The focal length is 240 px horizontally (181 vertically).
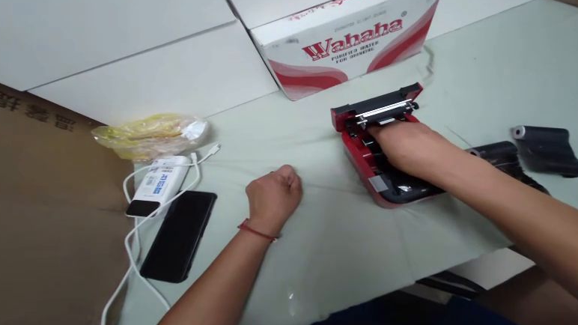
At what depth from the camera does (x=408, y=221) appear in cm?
36.7

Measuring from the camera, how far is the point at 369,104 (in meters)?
0.280

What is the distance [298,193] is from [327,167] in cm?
8.0

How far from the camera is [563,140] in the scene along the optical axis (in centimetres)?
32.1

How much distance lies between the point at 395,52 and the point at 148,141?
0.529 meters

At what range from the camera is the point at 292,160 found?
450mm

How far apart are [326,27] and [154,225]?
0.534 metres

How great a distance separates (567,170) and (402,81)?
315 mm

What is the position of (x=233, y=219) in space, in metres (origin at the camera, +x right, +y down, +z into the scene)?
(-0.094, 0.127, 0.451)

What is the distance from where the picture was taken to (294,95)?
48.7 cm

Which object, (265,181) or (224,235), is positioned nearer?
(265,181)

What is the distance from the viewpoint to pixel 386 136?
0.918ft

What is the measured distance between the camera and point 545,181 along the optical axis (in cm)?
33.0

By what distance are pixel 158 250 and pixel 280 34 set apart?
54.0cm

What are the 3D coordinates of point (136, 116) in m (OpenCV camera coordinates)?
(-0.299, -0.120, 0.478)

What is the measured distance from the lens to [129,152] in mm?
464

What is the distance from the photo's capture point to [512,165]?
346 mm

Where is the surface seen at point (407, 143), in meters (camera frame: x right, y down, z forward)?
(0.135, -0.028, 0.257)

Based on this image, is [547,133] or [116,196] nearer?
[547,133]

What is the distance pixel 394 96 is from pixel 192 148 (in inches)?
15.60
